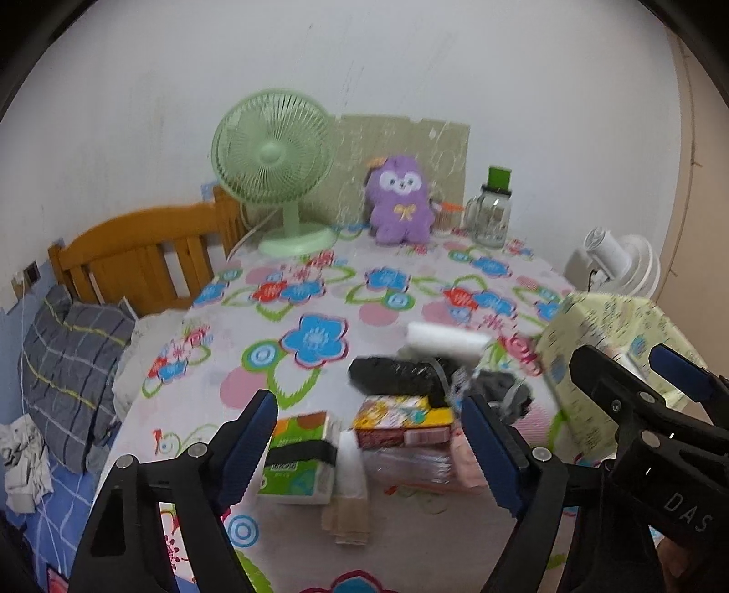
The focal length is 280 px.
Q: Estimate the distance between the camera and the floral tablecloth at column 319, row 283. (in centimeters) Answer in a sentence.
A: The floral tablecloth at column 319, row 283 appears at a camera distance of 44.5 centimetres.
Q: What's the 3D distance the wooden headboard at column 137, row 256 to the colourful snack box at column 401, row 420, in centimeters? Answer in a sentence.
A: The actual distance between the wooden headboard at column 137, row 256 and the colourful snack box at column 401, row 420 is close to 88.2 centimetres.
Q: At what distance from the camera does the green lid at column 499, row 179 appear, in centimeters? Answer in a sentence.
A: The range from the camera to the green lid at column 499, row 179 is 50.4 centimetres.
Q: Estimate depth: the wooden headboard at column 137, row 256. (in centimeters) Answer in a sentence.
A: In camera coordinates, the wooden headboard at column 137, row 256 has a depth of 62.4 centimetres.
Q: Please compute the straight-line distance between the green tissue pack at column 299, row 456 and the green desk fan at column 274, row 169. (in centimeters) Answer in a sentence.
A: From the green tissue pack at column 299, row 456 to the green desk fan at column 274, row 169 it is 41.5 centimetres.
Q: camera to the green tissue pack at column 299, row 456 distance pls
(in centimeters) Answer in a sentence.
A: The green tissue pack at column 299, row 456 is at a depth of 17.9 centimetres.
Q: the depth at the colourful snack box at column 401, row 420, in centimeters? Answer in a sentence.
A: The colourful snack box at column 401, row 420 sits 19.5 centimetres from the camera.
